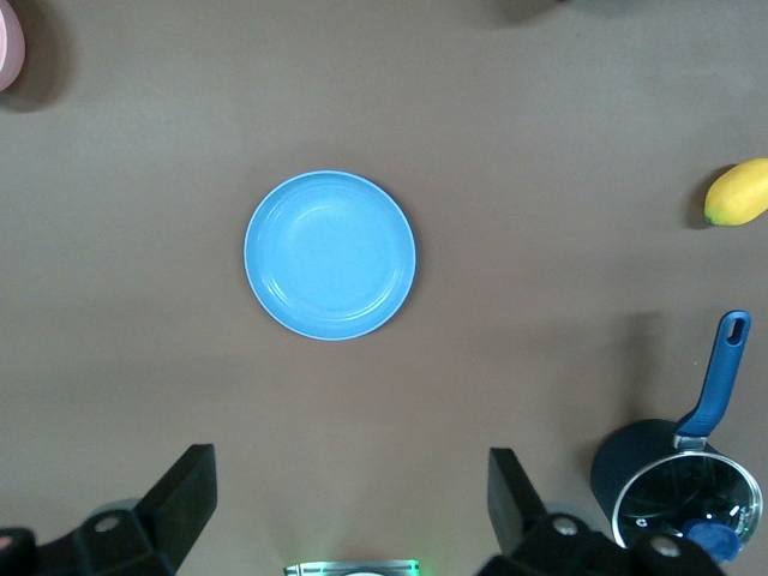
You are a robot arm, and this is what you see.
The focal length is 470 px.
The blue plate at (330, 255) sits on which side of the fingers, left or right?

Left for the blue plate at (330, 255).

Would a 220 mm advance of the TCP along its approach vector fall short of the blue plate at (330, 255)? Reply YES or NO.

YES

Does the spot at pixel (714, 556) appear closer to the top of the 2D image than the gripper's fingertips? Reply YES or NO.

NO.

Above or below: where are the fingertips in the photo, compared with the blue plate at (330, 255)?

The fingertips appear below the blue plate at (330, 255) in the photo.

